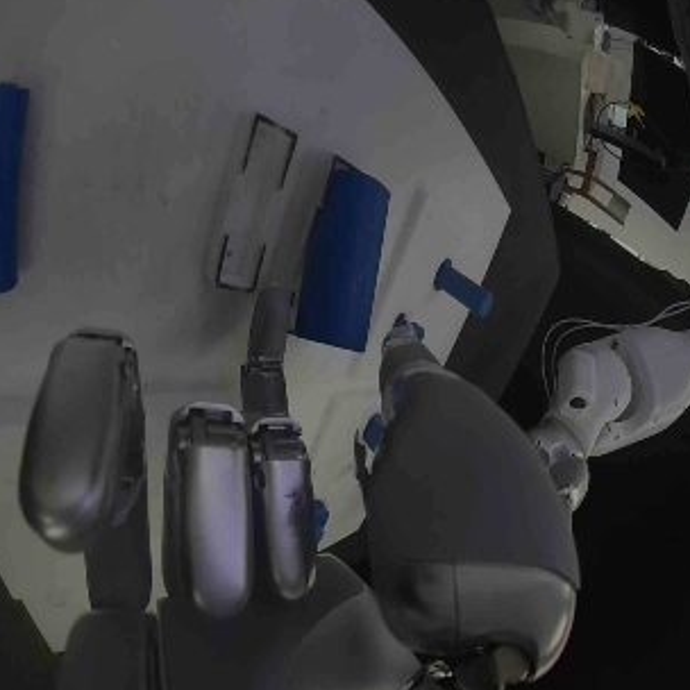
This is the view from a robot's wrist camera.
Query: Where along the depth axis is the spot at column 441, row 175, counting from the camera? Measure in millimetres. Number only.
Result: 192
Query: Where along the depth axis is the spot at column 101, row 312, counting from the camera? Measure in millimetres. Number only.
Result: 95
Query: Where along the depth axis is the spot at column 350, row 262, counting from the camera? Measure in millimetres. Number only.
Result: 125
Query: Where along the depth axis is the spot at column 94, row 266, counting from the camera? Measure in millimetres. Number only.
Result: 88
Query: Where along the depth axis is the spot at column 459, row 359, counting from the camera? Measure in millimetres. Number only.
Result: 357
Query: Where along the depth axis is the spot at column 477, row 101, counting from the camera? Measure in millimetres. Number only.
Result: 186
